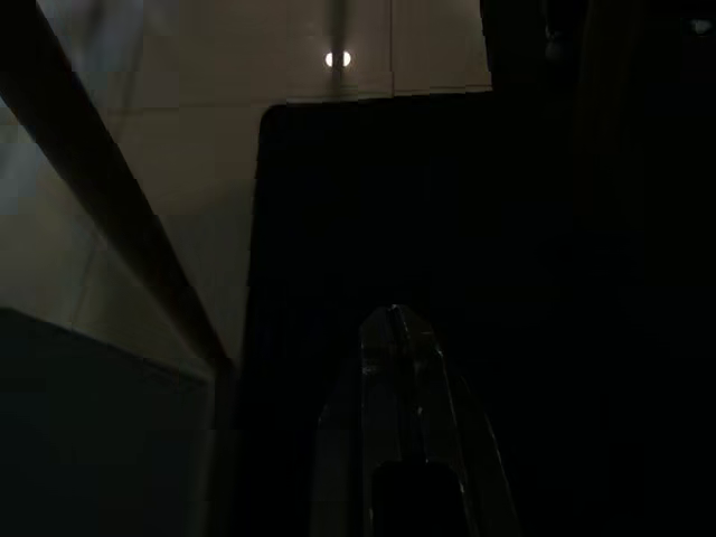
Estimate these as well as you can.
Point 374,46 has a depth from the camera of 101.1 cm.
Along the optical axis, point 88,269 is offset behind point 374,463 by 82.5 cm.
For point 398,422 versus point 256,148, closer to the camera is point 398,422.
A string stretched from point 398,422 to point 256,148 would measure 93.0 cm.
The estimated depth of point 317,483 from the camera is 6.7 cm.
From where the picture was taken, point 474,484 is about 6.6 cm away.
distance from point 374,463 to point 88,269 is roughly 98.8 cm
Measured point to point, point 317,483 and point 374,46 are 107.8 cm apart.
